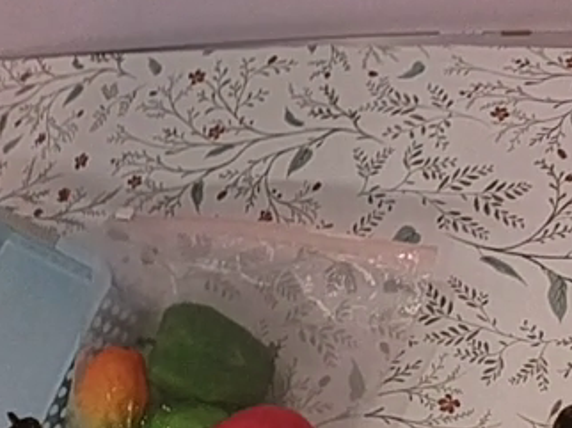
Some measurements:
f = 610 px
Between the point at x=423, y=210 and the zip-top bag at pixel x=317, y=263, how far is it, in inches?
Somewhere around 3.7 in.
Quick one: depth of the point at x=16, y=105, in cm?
The depth is 65.4 cm.
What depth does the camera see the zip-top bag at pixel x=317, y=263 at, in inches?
I'd estimate 19.0 in.
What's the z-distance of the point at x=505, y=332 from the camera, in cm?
Approximately 42.0 cm.
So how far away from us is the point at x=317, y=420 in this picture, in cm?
It's about 42.8 cm away.
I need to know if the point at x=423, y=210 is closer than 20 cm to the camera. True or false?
False.
